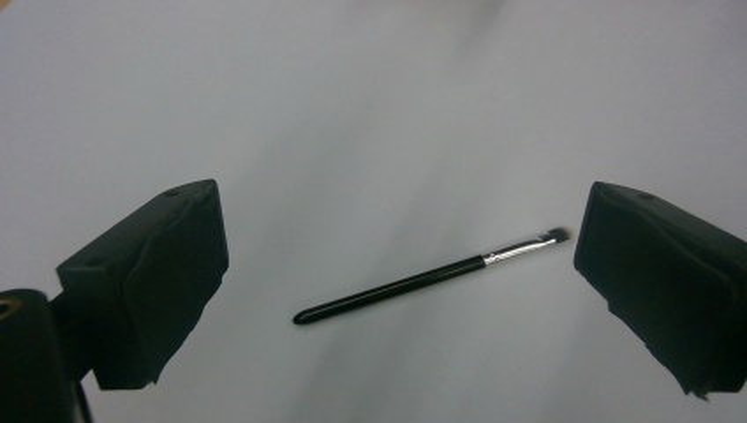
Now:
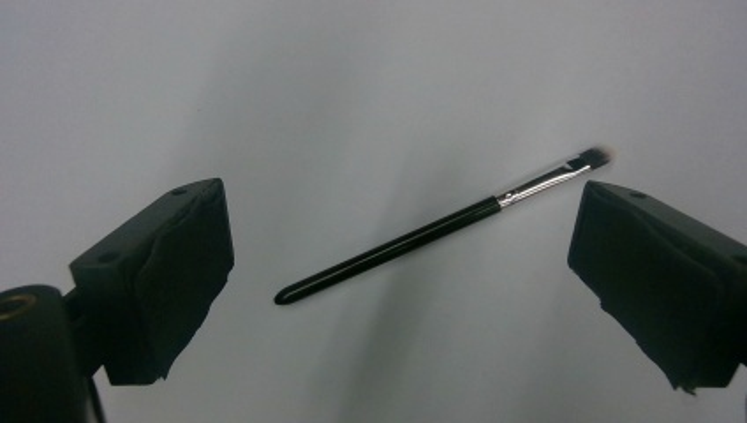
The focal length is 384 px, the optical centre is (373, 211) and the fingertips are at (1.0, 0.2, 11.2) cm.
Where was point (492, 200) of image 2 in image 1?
[479, 257]
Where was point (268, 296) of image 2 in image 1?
[287, 316]
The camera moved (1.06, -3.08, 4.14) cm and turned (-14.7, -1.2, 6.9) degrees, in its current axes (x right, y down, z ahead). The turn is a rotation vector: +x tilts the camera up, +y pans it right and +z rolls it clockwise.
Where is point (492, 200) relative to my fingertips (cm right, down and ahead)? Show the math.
Same point in image 1: (479, 257)
Lens distortion: small
Corrected for the turn = (479, 257) rotated by (14.7, 1.2, -6.9) degrees = (487, 144)
Parallax in y = 144 − 200 = -56 px
Pixels from centre = 144 − 211 = -67 px
Depth = (focal length × move down − pixels from centre × move ahead) ÷ parallax = (384 × (-3.08) − (-67) × 4.14) ÷ (-56) = (-1182.72 − (-277.38)) ÷ (-56) = -905.34 ÷ (-56) = 16.2 cm
Right of the camera = (x − centre x) × depth ÷ focal length = (492 − 373) × 16.2 ÷ 384 = 5.0 cm
Down from the camera = (y − centre y) × depth ÷ focal length = (200 − 211) × 16.2 ÷ 384 = -0.5 cm
From the fingertips = (right, down, depth) − fingertips = (5.0, -0.5, 16.2) − (1.0, 0.2, 11.2) = (4.0, -0.7, 5.0) cm
Would closing now pinch that exact spot? no
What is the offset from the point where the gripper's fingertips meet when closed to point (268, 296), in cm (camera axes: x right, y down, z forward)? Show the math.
Same point in image 1: (287, 316)
Lens distortion: small
Corrected for the turn = (287, 316) rotated by (14.7, 1.2, -6.9) degrees = (305, 224)
Parallax in y = 224 − 296 = -72 px
Pixels from centre = 224 − 211 = 13 px
Depth = (focal length × move down − pixels from centre × move ahead) ÷ parallax = (384 × (-3.08) − 13 × 4.14) ÷ (-72) = (-1182.72 − 53.82) ÷ (-72) = -1236.54 ÷ (-72) = 17.2 cm
Right of the camera = (x − centre x) × depth ÷ focal length = (268 − 373) × 17.2 ÷ 384 = -4.7 cm
Down from the camera = (y − centre y) × depth ÷ focal length = (296 − 211) × 17.2 ÷ 384 = 3.8 cm
From the fingertips = (right, down, depth) − fingertips = (-4.7, 3.8, 17.2) − (1.0, 0.2, 11.2) = (-5.7, 3.6, 6.0) cm
Would closing now pinch that exact spot? no
